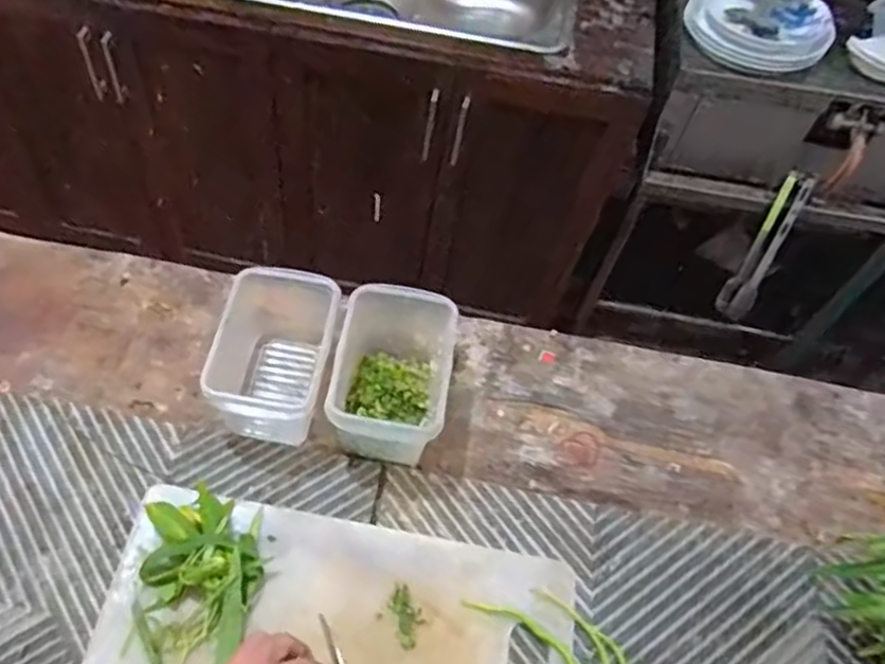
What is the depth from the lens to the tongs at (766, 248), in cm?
129.3
